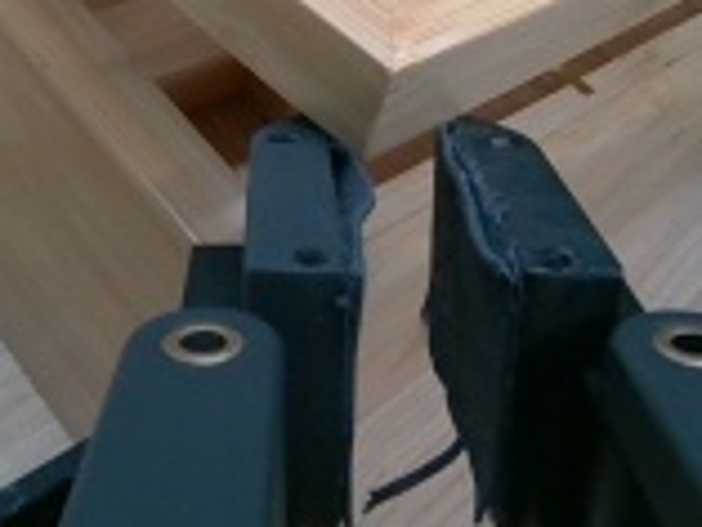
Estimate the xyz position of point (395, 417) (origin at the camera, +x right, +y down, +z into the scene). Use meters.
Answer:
(0.009, 0.031, 0.205)

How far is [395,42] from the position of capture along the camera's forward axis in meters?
0.088

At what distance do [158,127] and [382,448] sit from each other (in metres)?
0.102

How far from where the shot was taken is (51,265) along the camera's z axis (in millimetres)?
153

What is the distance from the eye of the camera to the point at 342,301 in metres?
0.075

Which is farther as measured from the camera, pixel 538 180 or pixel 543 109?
pixel 543 109

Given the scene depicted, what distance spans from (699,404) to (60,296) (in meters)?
0.113

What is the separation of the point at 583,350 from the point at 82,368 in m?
0.106

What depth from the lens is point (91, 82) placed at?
0.402 feet

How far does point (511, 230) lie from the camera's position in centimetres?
8.1

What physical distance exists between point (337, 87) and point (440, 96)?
0.011 m

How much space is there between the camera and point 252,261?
75 millimetres

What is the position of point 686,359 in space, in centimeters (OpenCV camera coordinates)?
(2.4, 0.7, 7.1)

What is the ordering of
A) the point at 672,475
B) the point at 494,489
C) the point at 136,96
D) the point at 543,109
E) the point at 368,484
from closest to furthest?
the point at 672,475, the point at 494,489, the point at 136,96, the point at 543,109, the point at 368,484

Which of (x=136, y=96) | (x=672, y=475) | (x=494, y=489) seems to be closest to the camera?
(x=672, y=475)

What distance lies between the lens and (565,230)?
0.265 ft

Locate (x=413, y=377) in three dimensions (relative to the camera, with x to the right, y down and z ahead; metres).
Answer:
(0.013, 0.024, 0.210)

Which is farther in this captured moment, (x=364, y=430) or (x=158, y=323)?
(x=364, y=430)

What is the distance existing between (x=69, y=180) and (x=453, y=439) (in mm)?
109

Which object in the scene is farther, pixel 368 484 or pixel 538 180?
pixel 368 484

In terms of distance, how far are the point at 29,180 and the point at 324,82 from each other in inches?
2.80

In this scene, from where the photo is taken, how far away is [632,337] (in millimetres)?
74

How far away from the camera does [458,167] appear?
0.093 metres
